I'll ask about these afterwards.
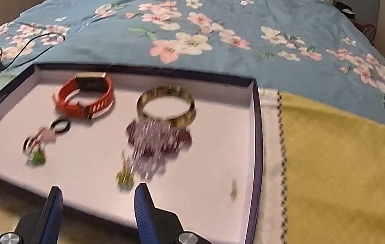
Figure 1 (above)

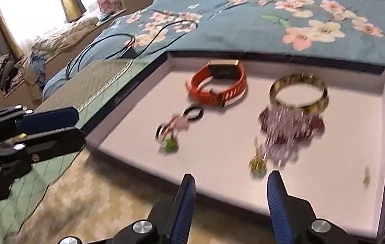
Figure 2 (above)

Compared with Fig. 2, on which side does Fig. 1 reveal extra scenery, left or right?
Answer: Right
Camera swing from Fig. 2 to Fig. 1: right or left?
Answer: Right
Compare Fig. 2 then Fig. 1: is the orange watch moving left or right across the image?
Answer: Left
